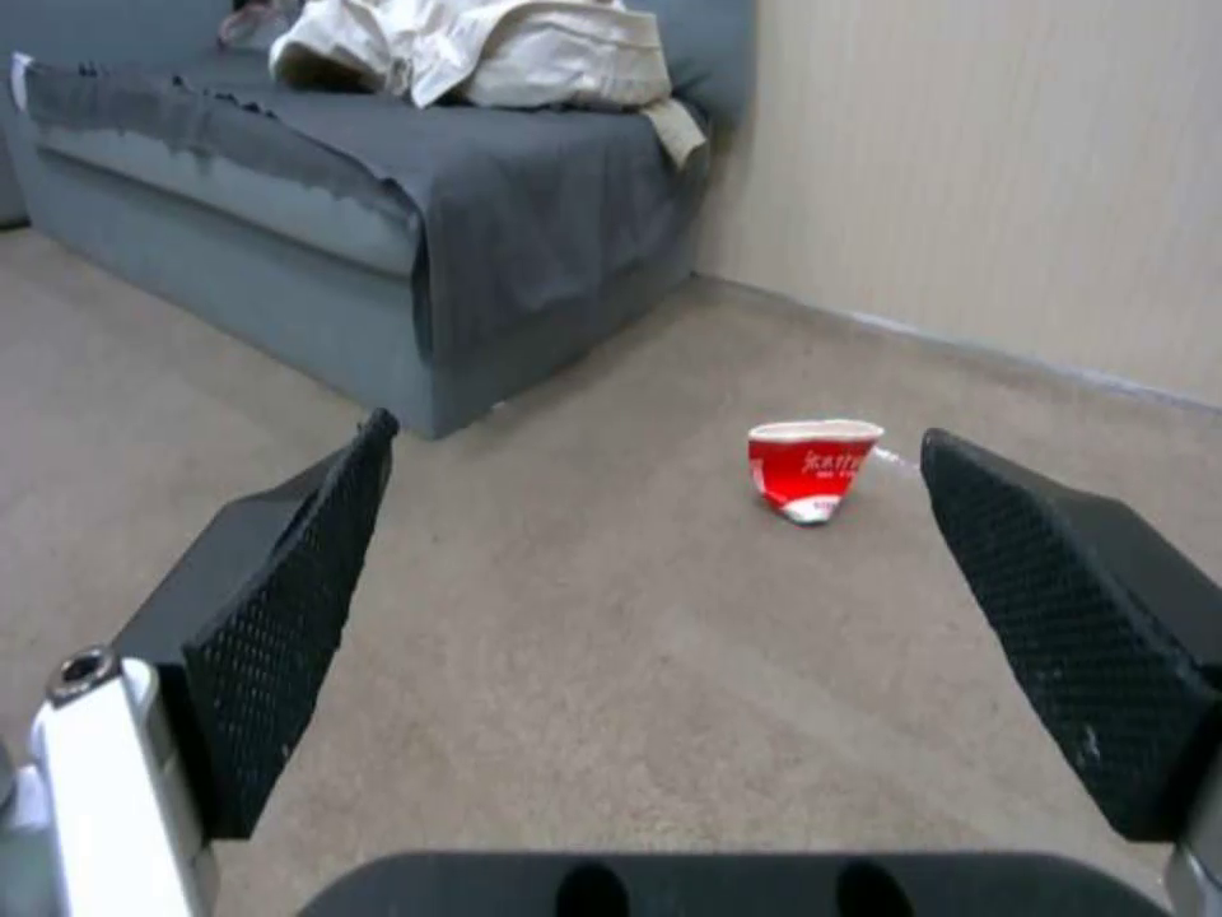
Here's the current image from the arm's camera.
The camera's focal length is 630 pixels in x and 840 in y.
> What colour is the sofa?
Bluish grey
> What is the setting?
It is an indoor room with a plain beige-grey floor.
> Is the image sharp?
No, it's slightly blurry
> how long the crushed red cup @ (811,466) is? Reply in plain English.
Estimated 13.1 cm.
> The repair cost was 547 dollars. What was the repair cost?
547 dollars
